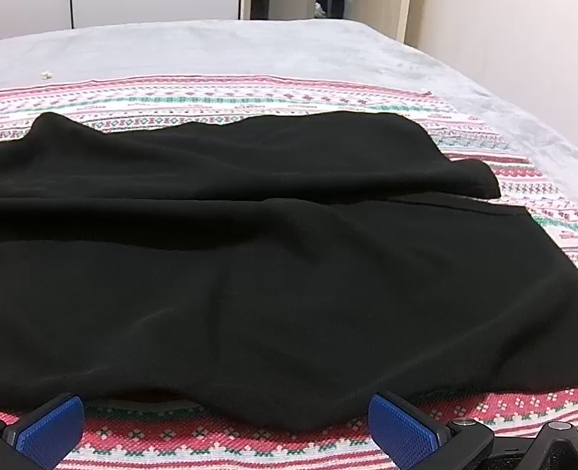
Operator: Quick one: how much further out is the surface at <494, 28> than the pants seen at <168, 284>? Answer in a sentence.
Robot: The depth offset of the surface at <494, 28> relative to the pants seen at <168, 284> is 1.386 metres.
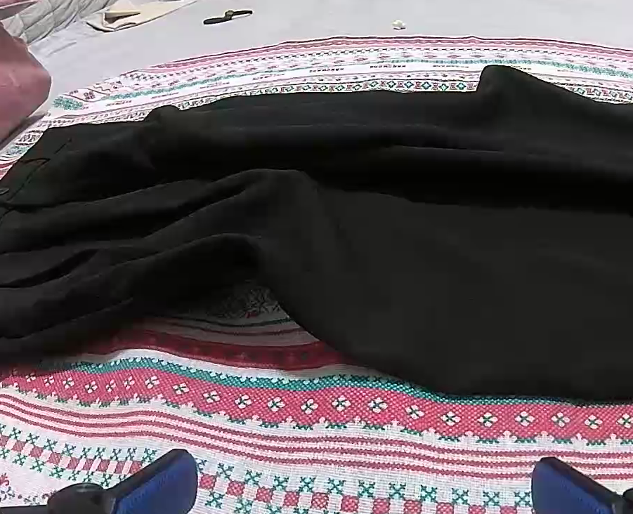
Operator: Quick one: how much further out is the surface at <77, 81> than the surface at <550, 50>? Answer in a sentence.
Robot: The depth offset of the surface at <77, 81> relative to the surface at <550, 50> is 0.223 metres.
